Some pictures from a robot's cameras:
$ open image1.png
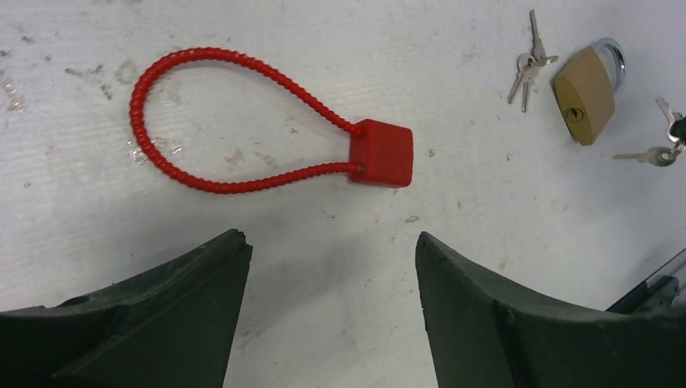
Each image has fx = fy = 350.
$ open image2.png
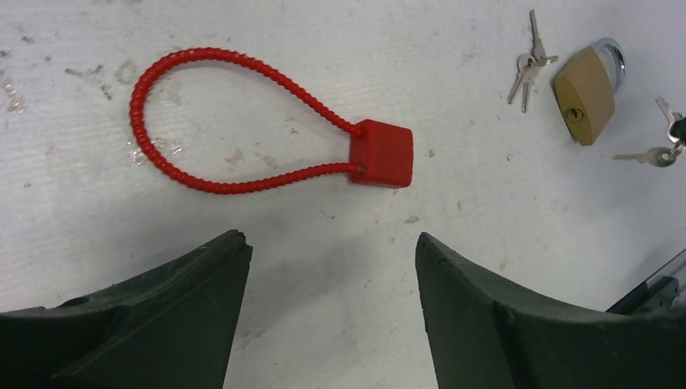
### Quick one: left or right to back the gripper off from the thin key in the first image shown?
left

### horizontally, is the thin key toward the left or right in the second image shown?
right

